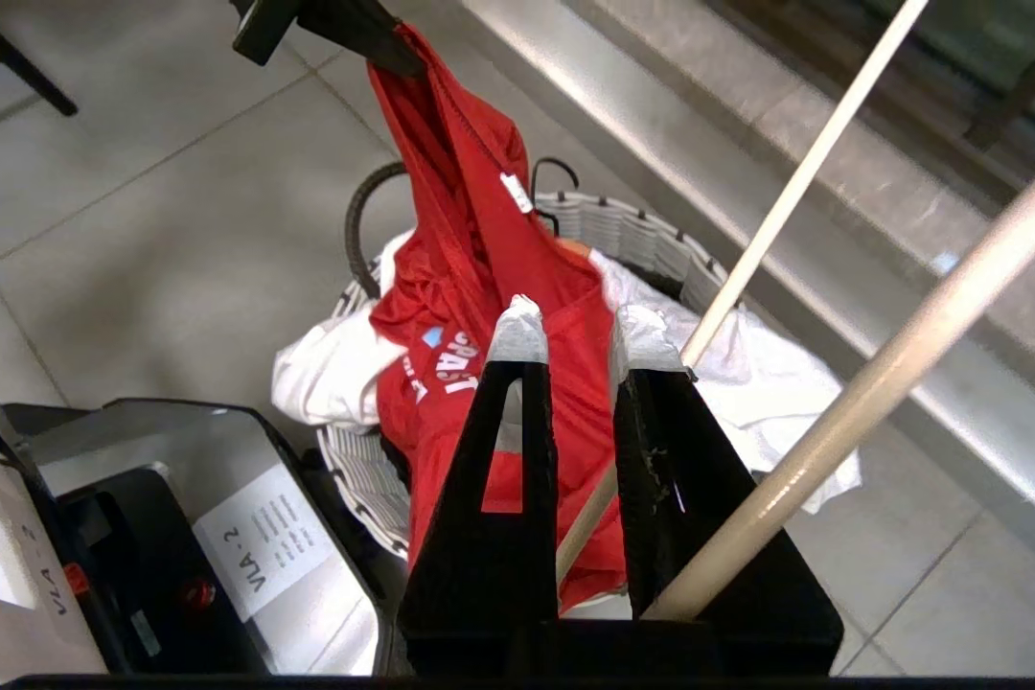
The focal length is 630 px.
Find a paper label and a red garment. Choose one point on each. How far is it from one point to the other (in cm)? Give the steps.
Paper label: pixel (261, 535), depth ≈ 55.6 cm
Red garment: pixel (466, 132), depth ≈ 36.0 cm
Gap in the image plane ≈ 35.4 cm
Depth gap = 55.6 − 36.0 = 19.6 cm
Total distance = √(gap in the image plane² + depth gap²) = √(35.4² + 19.6²) = 40.5 cm
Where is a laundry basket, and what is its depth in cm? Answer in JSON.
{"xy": [597, 221], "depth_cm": 59.2}
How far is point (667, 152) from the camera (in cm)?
86.0
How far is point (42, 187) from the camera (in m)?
1.00
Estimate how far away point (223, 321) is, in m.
0.90
